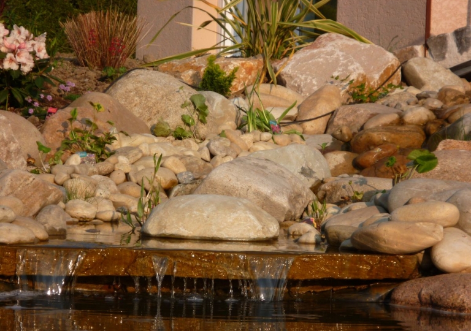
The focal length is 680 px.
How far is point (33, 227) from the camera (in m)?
4.836
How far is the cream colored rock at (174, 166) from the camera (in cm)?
719.1
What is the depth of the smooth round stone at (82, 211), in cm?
599.2
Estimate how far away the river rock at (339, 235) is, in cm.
513.7
